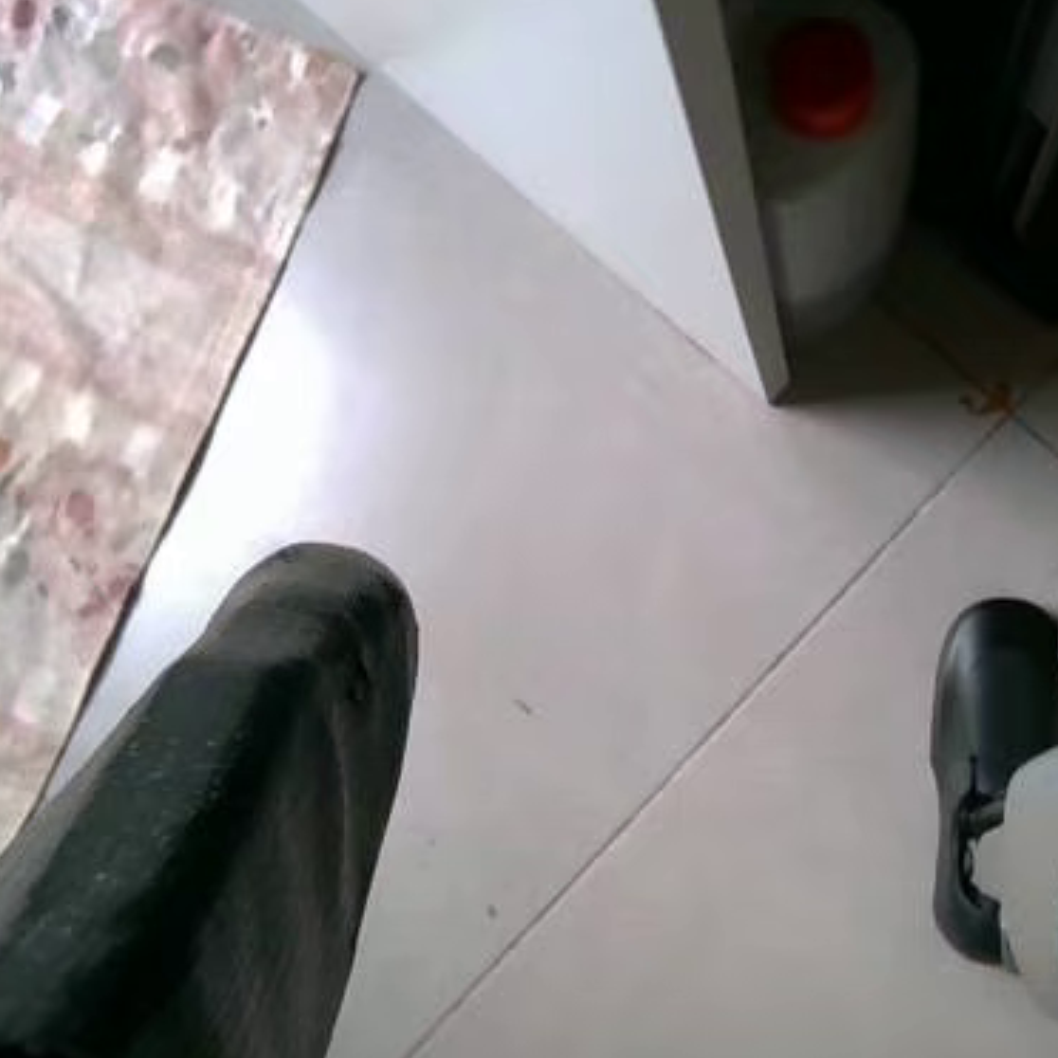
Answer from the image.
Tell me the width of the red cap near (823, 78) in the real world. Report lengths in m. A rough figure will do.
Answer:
I'd say 0.04m.
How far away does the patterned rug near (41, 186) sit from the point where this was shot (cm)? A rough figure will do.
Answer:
About 77cm.
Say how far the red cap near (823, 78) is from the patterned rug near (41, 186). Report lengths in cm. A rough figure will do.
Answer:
Close to 58cm.
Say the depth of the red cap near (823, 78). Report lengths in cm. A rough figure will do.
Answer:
It's 45cm away.
